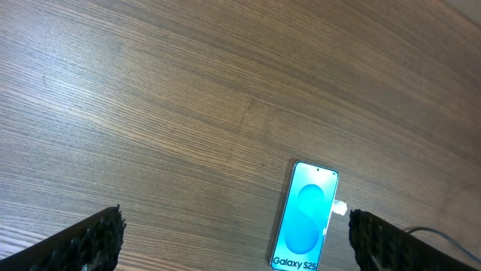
**So is the phone left of the fingers, or right of them?
1. right 2. left**
1.

**Estimate how far from the lens the phone is.
1. 328 mm 2. 166 mm**
1.

